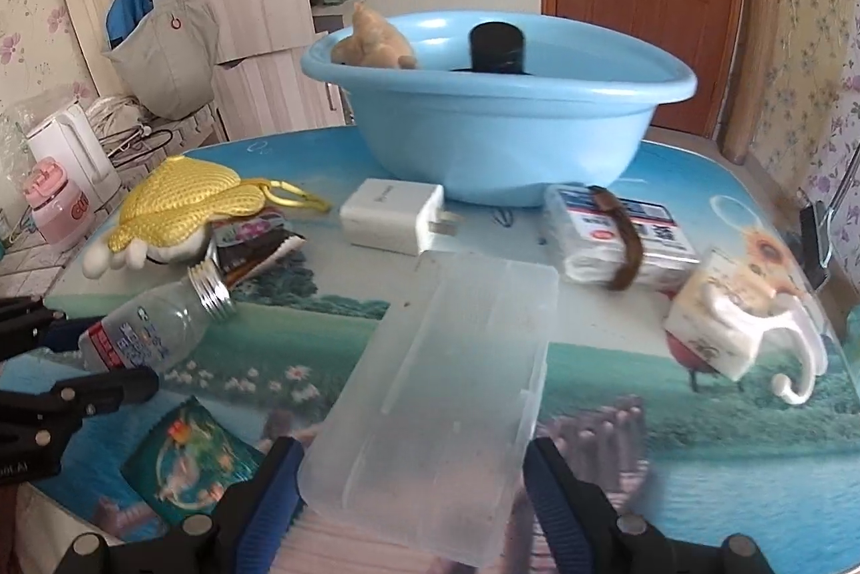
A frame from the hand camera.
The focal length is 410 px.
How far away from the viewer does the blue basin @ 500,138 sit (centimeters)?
17.5
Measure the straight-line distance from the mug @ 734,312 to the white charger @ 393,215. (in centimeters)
16.8
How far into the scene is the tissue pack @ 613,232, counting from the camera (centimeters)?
16.9
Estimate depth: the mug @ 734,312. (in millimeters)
138
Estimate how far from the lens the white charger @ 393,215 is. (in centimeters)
19.7
